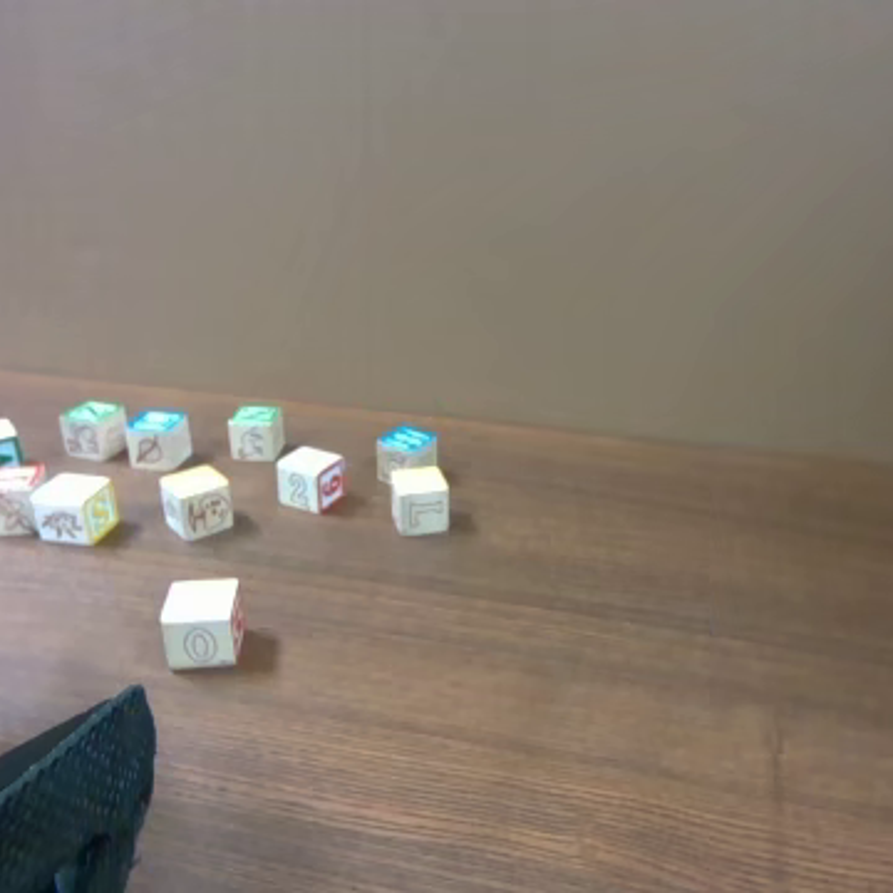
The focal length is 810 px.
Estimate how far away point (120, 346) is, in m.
0.67
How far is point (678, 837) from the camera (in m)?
0.30
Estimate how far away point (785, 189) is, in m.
0.55
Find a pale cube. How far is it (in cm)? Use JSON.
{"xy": [199, 616], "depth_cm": 35.9}
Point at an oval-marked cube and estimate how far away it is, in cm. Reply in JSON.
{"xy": [73, 509], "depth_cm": 44.6}
